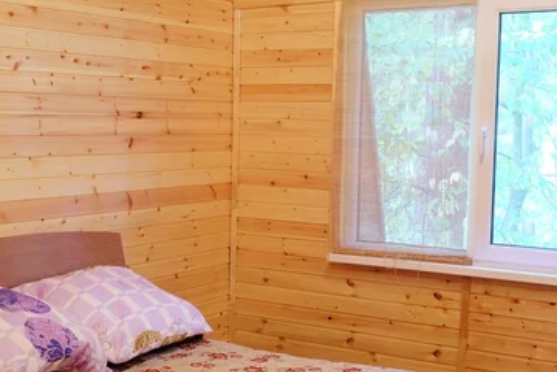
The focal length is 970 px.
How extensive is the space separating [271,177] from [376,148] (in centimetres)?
60

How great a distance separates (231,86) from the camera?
16.1ft

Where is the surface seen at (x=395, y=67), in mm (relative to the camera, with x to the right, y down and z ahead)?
(535, -541, 4449)

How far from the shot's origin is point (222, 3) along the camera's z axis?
483cm

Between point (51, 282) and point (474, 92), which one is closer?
point (51, 282)

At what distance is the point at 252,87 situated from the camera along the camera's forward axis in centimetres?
488

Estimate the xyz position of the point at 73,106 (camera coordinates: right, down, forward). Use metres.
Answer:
(-0.84, -0.33, 3.97)

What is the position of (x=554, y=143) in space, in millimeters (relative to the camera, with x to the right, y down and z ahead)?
(1185, -182, 4168)

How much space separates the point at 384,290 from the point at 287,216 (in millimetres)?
627

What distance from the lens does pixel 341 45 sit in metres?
4.61

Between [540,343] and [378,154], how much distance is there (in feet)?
3.68

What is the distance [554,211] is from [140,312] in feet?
6.03

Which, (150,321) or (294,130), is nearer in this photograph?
(150,321)

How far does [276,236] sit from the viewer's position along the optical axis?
4850 mm

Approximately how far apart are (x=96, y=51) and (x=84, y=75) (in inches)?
4.9

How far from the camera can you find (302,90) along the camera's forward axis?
4.75 meters

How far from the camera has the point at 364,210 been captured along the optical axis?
4.59m

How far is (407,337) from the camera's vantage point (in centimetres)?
450

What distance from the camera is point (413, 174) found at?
443 centimetres

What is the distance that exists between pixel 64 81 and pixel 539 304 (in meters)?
2.21

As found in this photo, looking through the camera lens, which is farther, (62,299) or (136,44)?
(136,44)
